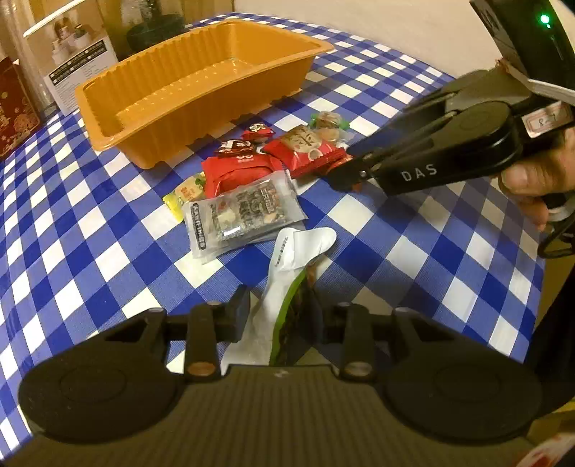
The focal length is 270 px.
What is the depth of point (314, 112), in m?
0.28
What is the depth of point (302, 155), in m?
0.20
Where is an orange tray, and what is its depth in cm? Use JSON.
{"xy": [178, 89], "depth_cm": 32.0}
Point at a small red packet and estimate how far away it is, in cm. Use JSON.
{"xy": [226, 174], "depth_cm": 20.0}
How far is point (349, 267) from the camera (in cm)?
18.3
